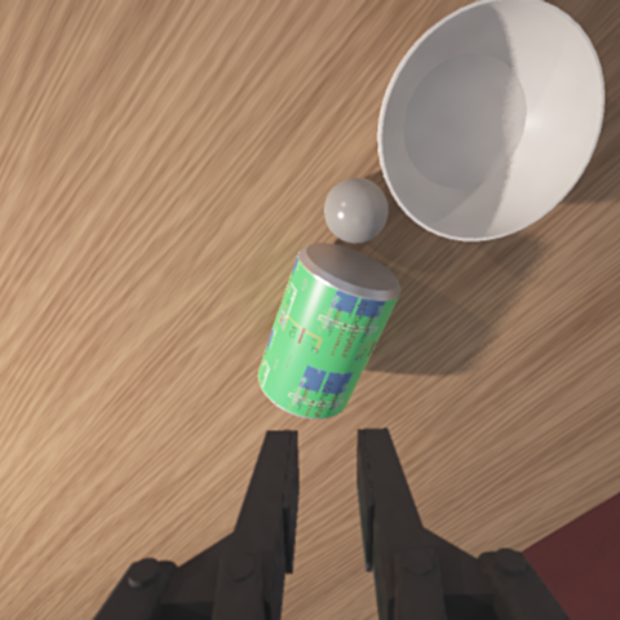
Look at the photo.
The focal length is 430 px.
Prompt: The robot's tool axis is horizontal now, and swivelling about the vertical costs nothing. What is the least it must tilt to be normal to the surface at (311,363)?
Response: 76 degrees

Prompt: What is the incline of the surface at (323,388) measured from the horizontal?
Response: 8 degrees

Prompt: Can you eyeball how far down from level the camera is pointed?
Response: 61 degrees

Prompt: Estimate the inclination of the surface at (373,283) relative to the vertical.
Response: 1 degree

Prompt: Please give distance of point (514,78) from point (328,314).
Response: 18.7 cm

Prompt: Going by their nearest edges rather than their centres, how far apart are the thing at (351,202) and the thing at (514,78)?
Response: 1.0 cm

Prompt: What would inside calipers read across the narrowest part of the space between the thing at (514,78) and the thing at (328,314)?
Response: 4.3 cm

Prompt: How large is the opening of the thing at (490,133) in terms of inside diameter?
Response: 12.2 cm

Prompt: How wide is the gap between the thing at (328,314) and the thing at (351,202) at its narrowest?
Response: 1.1 cm

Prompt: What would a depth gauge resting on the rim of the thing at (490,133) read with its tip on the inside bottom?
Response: 4.6 cm

